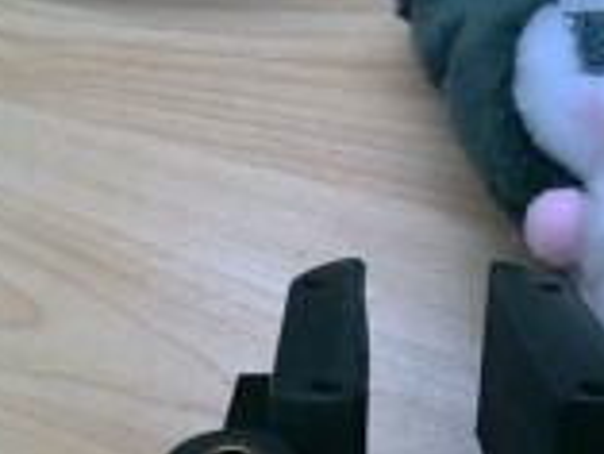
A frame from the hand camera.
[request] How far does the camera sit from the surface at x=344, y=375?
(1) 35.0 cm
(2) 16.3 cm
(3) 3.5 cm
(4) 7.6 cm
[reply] (4) 7.6 cm
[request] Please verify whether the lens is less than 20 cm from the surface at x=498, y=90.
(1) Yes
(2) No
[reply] (1) Yes
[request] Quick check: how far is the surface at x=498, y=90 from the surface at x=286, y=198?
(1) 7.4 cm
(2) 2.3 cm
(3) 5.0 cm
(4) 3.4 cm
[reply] (3) 5.0 cm
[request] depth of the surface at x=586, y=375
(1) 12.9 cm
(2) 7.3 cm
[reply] (2) 7.3 cm
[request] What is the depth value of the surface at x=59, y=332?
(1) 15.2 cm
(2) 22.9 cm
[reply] (1) 15.2 cm
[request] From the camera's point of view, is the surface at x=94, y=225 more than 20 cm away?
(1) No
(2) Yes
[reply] (1) No
